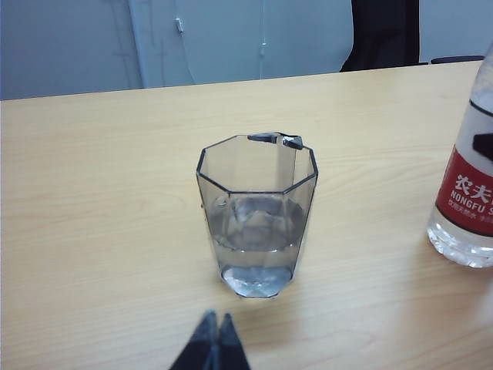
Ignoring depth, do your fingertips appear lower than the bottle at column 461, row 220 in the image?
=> Yes.
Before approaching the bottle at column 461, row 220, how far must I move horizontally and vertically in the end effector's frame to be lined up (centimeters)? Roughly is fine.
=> It's 17 centimeters right and 8 centimeters down.
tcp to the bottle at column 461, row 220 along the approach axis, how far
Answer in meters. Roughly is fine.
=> Approximately 0.17 meters.
